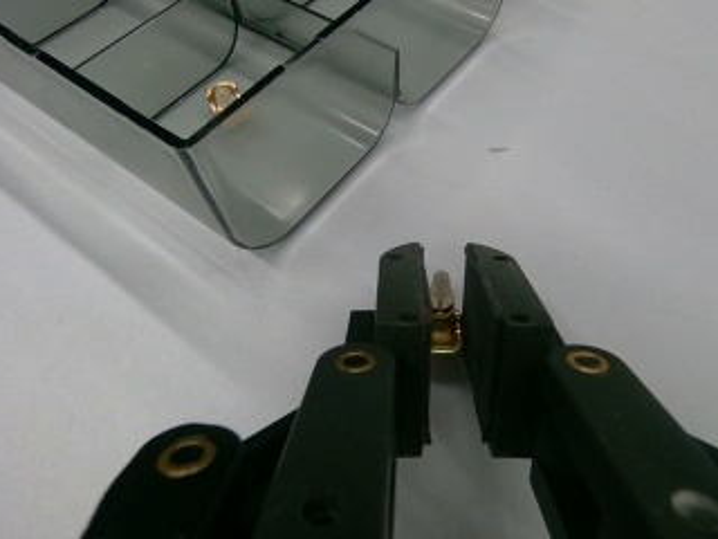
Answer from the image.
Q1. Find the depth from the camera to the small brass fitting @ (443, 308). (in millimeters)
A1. 93

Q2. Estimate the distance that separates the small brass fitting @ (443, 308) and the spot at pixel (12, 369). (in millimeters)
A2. 99

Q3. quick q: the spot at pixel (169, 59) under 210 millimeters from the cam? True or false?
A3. True

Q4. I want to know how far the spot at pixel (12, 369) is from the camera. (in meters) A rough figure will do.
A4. 0.12

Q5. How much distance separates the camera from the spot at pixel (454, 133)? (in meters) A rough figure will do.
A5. 0.14

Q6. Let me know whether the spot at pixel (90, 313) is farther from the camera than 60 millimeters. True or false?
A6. True

